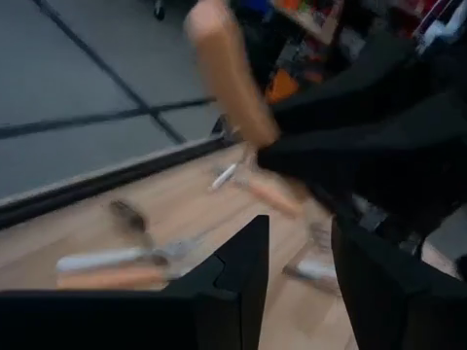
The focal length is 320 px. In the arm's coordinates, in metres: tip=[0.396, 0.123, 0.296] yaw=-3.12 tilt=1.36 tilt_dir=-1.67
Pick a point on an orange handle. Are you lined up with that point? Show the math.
Orange handle: pixel (231, 72)
Spot straight below the gripper: below the image
Error right in the image: about -0.045 m
Error up in the image: about 0.012 m
Image right, in the arm's axes = (cos(yaw), sin(yaw)) = (cos(-3.12), sin(-3.12)) = (-1.000, -0.022)
Image up, in the arm's axes = (-sin(yaw), cos(yaw)) = (0.022, -1.000)
Move = error right * image right + error up * image up = -0.045 * (-1.000, -0.022) + 0.012 * (0.022, -1.000) = (0.045, -0.011) m
Goal = tip + move = (0.396, 0.123) + (0.045, -0.011) = (0.441, 0.112) m
Distance to move = sqrt(0.045^2 + (-0.011)^2) = 0.046 m
Lined up (within 0.02 m)? 0.046 >= 0.02, so no
